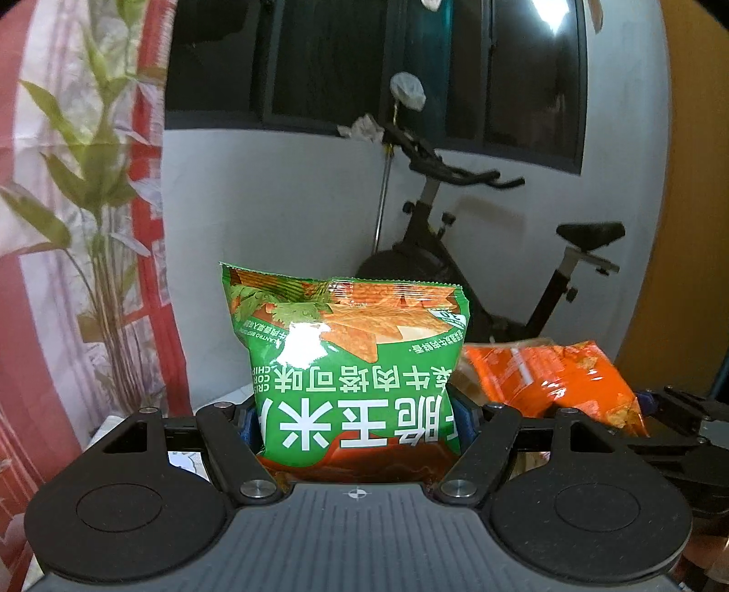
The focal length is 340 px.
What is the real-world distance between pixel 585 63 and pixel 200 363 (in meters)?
1.887

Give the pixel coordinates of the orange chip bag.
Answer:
(551,383)

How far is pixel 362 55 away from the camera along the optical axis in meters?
1.374

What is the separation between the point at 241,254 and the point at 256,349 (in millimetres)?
1099

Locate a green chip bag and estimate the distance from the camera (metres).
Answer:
(351, 360), 0.112 metres

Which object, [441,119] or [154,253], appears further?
[441,119]

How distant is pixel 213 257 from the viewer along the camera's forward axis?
40.98 inches

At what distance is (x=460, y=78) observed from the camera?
4.508 ft

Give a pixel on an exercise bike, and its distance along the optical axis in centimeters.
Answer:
(428,244), 126.6 centimeters

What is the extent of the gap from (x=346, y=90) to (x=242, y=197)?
0.821 metres

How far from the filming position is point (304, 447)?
0.101 meters

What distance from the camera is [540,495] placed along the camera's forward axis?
52 millimetres

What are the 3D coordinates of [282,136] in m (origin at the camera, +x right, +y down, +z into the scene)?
(-0.272, -0.617, 1.099)

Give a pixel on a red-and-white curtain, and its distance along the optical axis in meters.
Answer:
(91, 228), 0.401 meters

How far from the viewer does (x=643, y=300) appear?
1.913 feet

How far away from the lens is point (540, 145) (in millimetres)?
1162

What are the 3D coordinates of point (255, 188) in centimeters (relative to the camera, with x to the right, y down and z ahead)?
(-35.1, -41.3, 108.9)

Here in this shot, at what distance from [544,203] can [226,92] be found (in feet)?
4.232

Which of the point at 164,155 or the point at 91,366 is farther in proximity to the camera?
the point at 164,155

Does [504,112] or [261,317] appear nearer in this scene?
[261,317]

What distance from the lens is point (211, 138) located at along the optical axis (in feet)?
2.921
